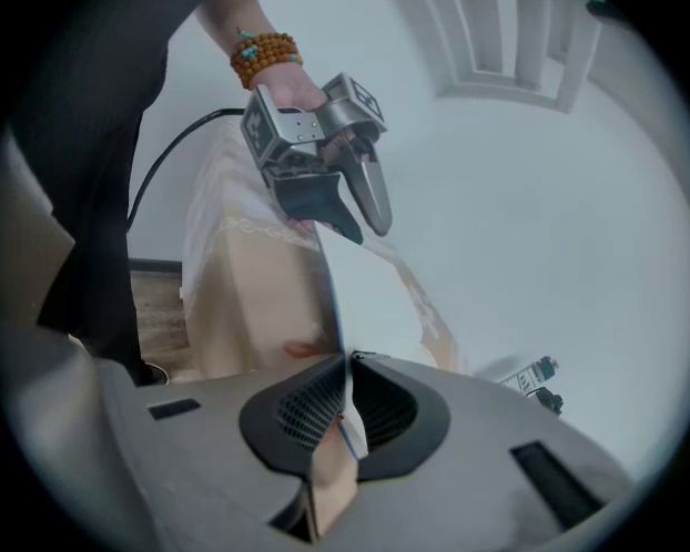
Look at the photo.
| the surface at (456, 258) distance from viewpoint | 522 mm |
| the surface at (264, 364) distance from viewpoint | 93 mm |
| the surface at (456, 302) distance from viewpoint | 519 mm |
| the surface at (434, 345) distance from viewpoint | 327 mm |
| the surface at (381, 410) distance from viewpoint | 77 mm |
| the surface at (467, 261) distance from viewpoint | 500 mm |
